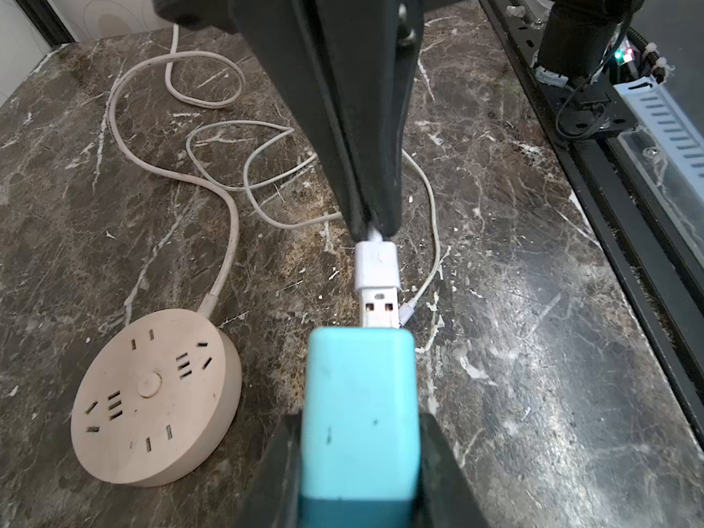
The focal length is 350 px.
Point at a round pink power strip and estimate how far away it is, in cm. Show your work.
Position in the image: (156, 400)
Edge pixels: (98, 354), (213, 450)
Span in the image = √((213 - 98)² + (450 - 354)²) = 150 px
Actual span ≈ 10.4 cm
Depth = focal length × actual span / span in the image = 350 × 10.4 / 150 = 24.3 cm
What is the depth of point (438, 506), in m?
0.06
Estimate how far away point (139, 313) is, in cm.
29.3
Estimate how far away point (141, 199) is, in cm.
36.8
